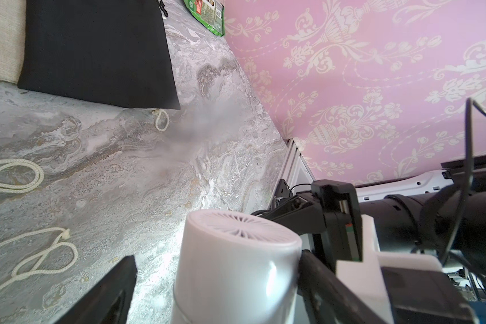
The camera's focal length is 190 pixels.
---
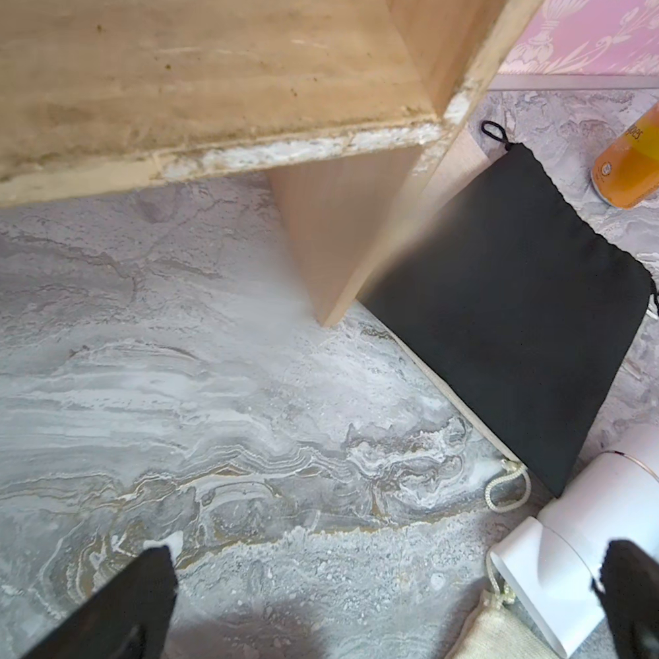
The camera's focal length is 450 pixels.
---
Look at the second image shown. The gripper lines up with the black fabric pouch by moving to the right.
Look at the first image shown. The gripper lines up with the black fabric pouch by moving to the left.
